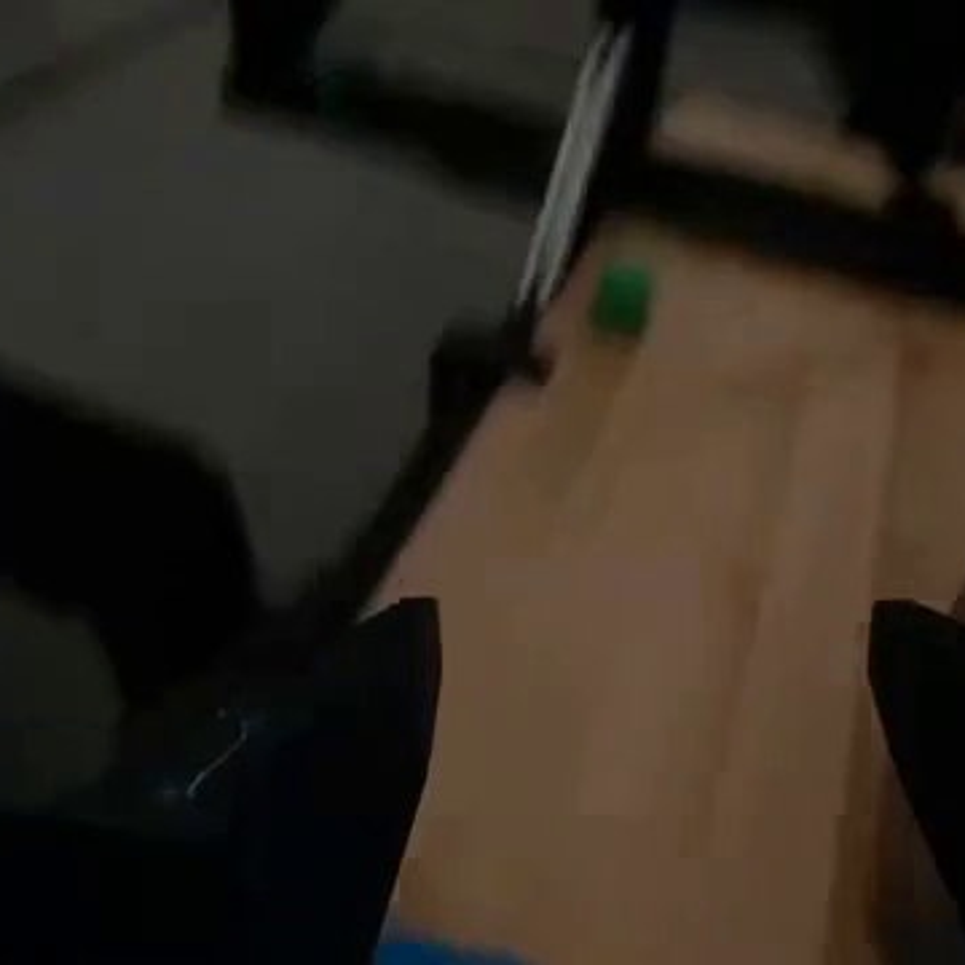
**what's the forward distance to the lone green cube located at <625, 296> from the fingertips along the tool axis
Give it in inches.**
15.0 in

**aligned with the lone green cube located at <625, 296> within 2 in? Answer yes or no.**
yes

